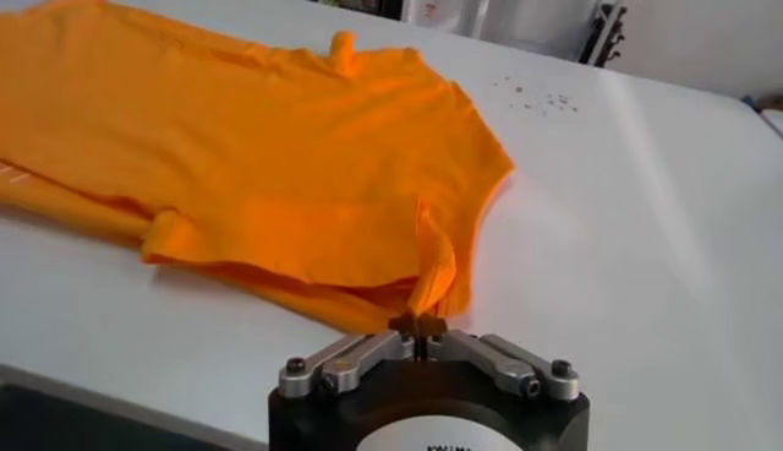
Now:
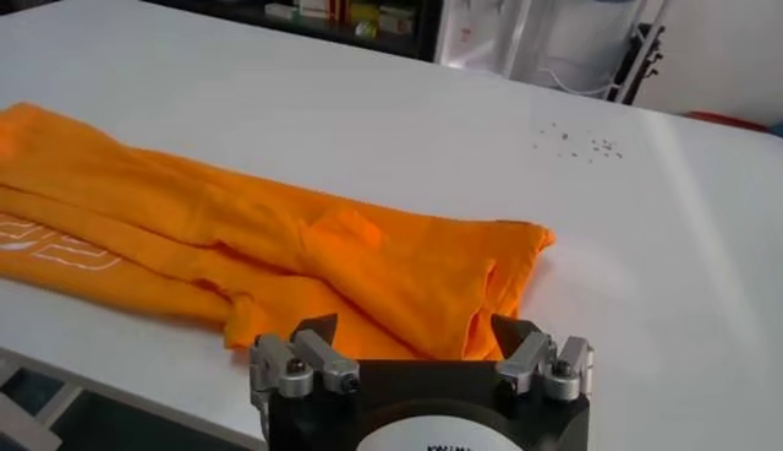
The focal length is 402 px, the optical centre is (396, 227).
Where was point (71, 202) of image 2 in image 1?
out of view
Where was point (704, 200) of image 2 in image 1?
[659, 153]
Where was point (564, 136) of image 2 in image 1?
[518, 89]
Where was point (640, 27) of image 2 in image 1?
[603, 8]
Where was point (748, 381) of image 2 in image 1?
[699, 325]
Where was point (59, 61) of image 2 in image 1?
out of view
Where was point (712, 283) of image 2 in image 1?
[666, 230]
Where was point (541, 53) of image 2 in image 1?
[507, 33]
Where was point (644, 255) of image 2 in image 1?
[597, 203]
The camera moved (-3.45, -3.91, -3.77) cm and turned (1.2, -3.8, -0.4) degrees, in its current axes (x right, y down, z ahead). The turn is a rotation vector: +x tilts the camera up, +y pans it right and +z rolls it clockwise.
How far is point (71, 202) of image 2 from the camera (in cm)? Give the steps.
In image 1: out of view, so can't triangulate
Depth by eye: about 33.4 cm
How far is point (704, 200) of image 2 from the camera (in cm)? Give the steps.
In image 1: (659, 153)
Lens distortion: small
With the camera's turn undone = (659, 153) rotated by (-1.2, 3.8, 0.4) degrees = (698, 160)
Shift in y = 160 - 200 = -40 px
Pixels from centre = 160 - 227 = -67 px
Depth = (focal length * move down - pixels from centre * move ahead) / shift = (402 * (-3.91) - (-67) * (-3.77)) / (-40) = (-1571.82 - 252.59) / (-40) = -1824.41 / (-40) = 45.6 cm
